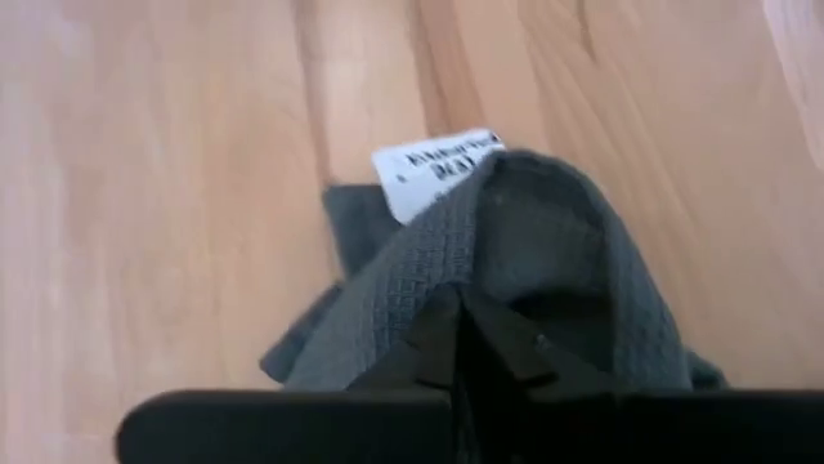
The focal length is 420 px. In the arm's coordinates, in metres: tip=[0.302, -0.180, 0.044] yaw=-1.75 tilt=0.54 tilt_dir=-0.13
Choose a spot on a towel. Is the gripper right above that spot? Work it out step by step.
Towel: at (516, 270)
Going straight down, the gripper lands at: (445, 312)
Gap right in the image ≈ 0.017 m
Gap up in the image ≈ 0.011 m
Image right, in the arm's axes = (cos(yaw), sin(yaw)) = (cos(-1.75), sin(-1.75)) = (-0.178, -0.984)
Image up, in the arm's axes = (-sin(yaw), cos(yaw)) = (0.984, -0.178)
Move = gap right × image right + gap up × image up = 0.017 × (-0.178, -0.984) + 0.011 × (0.984, -0.178) = (0.008, -0.019) m
New position = tip + move = (0.302, -0.180) + (0.008, -0.019) = (0.310, -0.199) m
Distance to move = √(0.008² + (-0.019)²) = 0.021 m
Lined up (within 0.02 m)? 0.021 ≥ 0.02, so no
